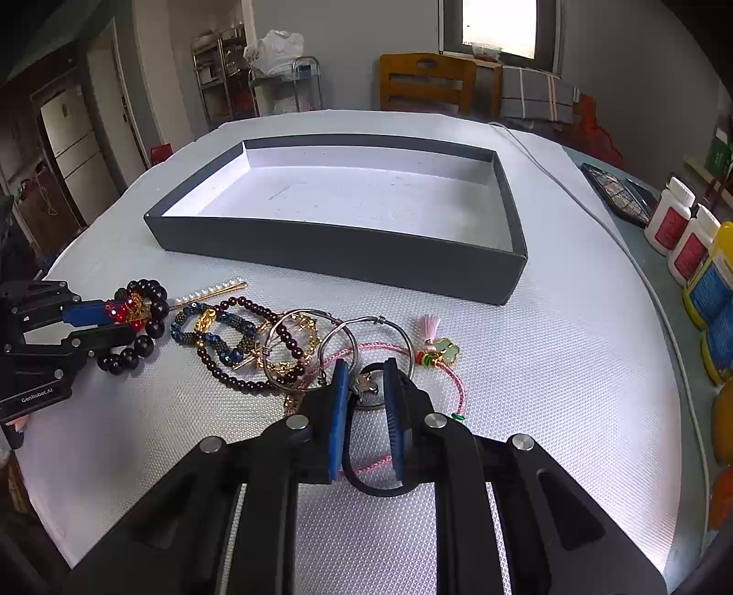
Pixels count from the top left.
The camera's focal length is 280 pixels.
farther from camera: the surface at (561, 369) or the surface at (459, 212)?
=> the surface at (459, 212)
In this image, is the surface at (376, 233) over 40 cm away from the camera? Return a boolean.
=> false
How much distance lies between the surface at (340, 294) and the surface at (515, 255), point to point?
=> 10.2 cm
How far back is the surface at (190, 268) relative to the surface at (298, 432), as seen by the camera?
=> 12.7 cm
